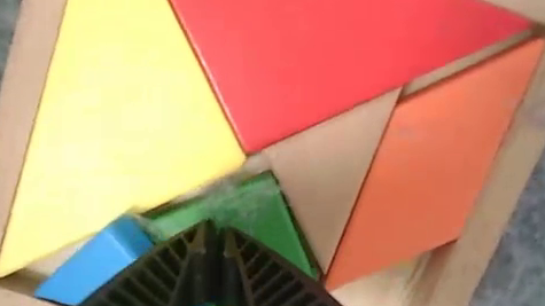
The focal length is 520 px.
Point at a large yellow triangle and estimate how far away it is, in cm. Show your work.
Pixel: (132, 132)
Opposite edges: (47, 78), (228, 126)
Size in the image = sqrt((228 - 47)^2 + (126 - 78)^2) = 187 px
True size ≈ 4.7 cm
Distance = focal length * true size / size in the image = 520 * 4.7 / 187 = 13.1 cm
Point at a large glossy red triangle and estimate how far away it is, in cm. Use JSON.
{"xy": [305, 29], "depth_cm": 12.3}
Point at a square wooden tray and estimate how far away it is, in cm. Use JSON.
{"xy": [412, 304], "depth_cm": 13.7}
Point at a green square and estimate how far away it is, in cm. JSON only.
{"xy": [251, 206], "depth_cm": 13.0}
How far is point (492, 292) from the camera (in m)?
0.142
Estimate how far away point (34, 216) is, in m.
0.137
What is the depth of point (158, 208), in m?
0.136
